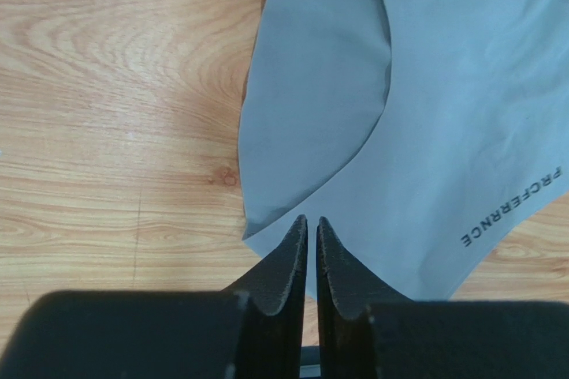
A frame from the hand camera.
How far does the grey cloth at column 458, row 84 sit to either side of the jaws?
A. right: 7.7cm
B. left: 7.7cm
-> A
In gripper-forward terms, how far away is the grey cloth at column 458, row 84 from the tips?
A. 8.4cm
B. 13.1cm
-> A
